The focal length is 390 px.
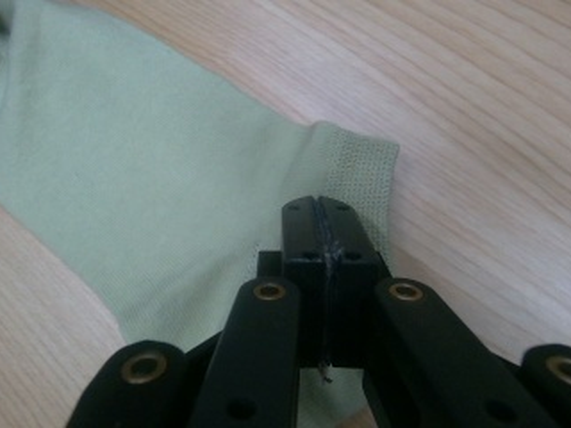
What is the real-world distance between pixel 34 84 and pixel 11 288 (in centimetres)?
6.6

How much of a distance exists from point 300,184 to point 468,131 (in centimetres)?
6.0

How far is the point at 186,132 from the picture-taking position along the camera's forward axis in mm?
125

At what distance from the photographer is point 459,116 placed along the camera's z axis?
0.123m

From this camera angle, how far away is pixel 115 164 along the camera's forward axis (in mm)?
114

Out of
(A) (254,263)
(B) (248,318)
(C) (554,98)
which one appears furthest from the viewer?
(C) (554,98)

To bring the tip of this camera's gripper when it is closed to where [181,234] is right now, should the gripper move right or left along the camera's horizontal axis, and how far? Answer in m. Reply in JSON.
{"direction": "left", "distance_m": 0.033}

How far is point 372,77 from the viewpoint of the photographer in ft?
0.424

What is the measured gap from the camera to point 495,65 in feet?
0.415

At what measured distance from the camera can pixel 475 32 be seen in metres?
0.131

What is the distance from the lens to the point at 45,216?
124 mm

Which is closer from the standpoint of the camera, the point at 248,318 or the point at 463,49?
the point at 248,318

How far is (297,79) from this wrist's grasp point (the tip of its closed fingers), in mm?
56

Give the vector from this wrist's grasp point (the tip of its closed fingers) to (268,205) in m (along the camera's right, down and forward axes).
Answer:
(-0.010, -0.008, -0.013)

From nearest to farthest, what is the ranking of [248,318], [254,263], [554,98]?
[248,318] → [254,263] → [554,98]

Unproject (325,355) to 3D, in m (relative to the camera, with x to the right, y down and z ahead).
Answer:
(0.008, 0.029, 0.078)

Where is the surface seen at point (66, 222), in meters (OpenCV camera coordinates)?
(-0.071, 0.003, 0.123)

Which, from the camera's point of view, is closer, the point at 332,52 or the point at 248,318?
the point at 248,318

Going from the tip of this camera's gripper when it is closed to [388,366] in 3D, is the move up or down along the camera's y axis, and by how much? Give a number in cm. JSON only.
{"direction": "down", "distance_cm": 2.0}

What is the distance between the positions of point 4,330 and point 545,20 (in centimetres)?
20.0

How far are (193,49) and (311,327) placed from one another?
110 millimetres

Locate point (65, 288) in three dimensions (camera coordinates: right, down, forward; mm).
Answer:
(-68, 23, 118)

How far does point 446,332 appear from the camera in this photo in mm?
62

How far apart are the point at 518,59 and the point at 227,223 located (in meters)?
0.108

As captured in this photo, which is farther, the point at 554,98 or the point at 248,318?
the point at 554,98

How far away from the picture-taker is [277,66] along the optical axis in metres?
0.134
